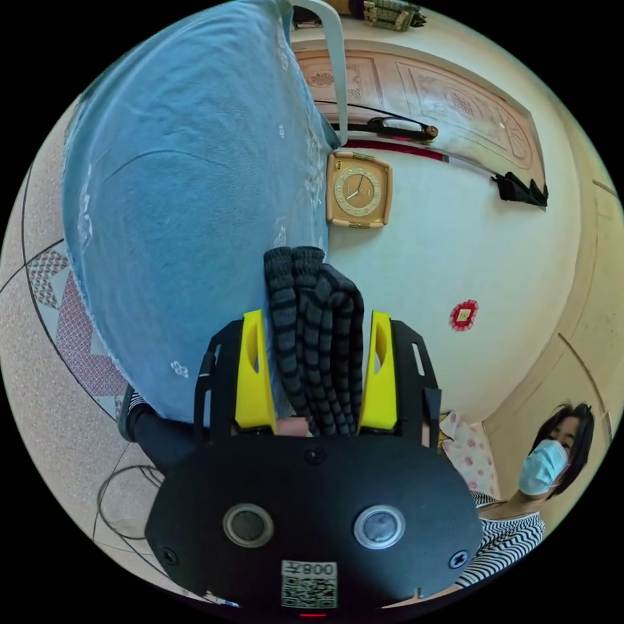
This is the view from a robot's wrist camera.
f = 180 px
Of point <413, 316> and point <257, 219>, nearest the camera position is point <257, 219>.
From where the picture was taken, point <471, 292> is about 1.161 metres away.
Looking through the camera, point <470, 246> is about 0.989 metres away.
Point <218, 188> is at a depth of 0.124 metres.
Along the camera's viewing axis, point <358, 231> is 1.108 metres out.
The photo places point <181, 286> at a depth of 0.121 metres.
